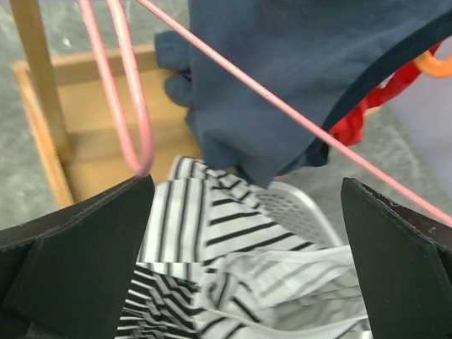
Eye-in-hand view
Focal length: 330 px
To set a sponge in the same half of the image as the part of the navy garment at pixel column 320, row 30, should the robot put it in the right or left half?
right
If this picture were projected onto a screen, which side would the navy garment at pixel column 320, row 30 be on for the audience in front: left or right?
right
